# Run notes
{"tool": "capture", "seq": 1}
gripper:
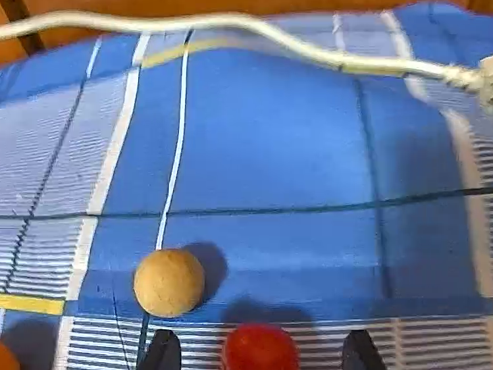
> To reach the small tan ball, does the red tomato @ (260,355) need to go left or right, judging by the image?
left
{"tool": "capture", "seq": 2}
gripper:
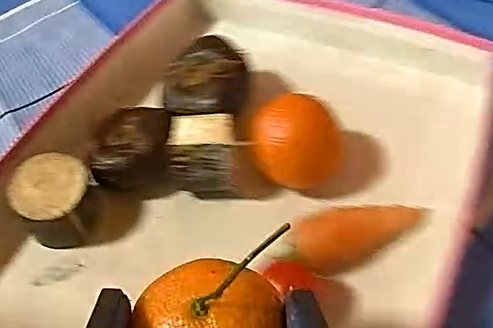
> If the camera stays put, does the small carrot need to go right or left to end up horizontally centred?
left
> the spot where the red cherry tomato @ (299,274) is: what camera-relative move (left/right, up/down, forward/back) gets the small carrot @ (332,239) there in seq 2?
left by 14 mm, down by 10 mm, back by 12 mm
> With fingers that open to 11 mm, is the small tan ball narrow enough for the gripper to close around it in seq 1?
no
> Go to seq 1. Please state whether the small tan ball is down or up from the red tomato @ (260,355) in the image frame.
up
